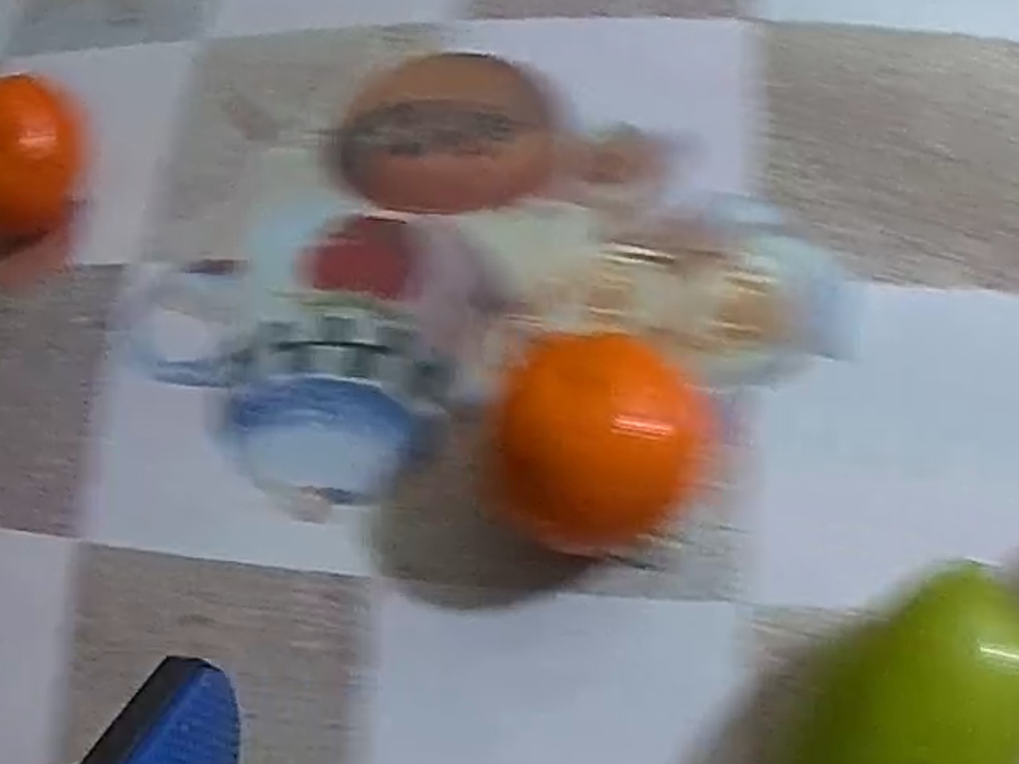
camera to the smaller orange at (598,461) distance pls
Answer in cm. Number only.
15
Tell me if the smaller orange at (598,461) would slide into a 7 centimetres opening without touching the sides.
yes
